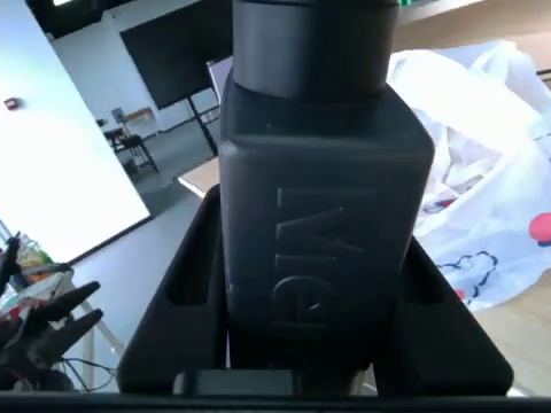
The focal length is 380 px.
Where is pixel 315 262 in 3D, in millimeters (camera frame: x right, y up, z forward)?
(7, -10, 70)

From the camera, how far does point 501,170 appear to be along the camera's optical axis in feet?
0.980

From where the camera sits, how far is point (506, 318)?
10.16 inches

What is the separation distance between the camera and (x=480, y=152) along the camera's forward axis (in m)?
0.435

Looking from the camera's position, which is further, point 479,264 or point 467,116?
point 467,116

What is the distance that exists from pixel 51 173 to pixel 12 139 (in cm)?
39.8

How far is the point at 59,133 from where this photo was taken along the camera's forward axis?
3.203 m

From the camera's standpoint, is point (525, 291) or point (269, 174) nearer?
point (269, 174)

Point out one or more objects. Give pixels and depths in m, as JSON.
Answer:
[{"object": "bag", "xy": [496, 196], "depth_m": 0.291}, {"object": "pump bottle", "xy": [318, 218], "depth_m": 0.065}]

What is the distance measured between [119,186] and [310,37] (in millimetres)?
3773

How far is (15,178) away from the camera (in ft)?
10.210

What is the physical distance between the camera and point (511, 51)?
1.313ft

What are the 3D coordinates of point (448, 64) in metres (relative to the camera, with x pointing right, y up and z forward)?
(0.176, 0.145, 0.386)

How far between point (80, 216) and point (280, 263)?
380.6 centimetres

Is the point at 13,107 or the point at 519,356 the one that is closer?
the point at 519,356

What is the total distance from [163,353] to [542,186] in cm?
30.2

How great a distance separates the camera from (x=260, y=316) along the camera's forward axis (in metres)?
0.077

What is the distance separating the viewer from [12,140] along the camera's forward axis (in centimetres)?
304.7
